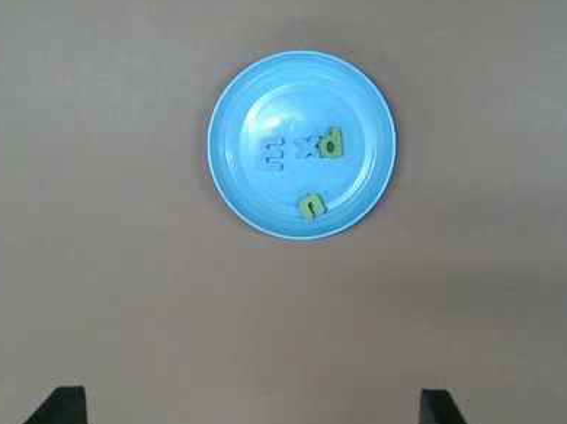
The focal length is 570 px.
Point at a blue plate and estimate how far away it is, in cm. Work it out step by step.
Position in the image: (301, 147)
Edge pixels: (301, 51), (301, 238)
Size in the image = 238 - 51 = 187 px
Physical size ~ 19.9 cm
Depth = focal length * physical size / size in the image = 570 * 19.9 / 187 = 60.7 cm
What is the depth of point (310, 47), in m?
0.607
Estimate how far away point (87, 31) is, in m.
0.614
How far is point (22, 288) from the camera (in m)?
0.657
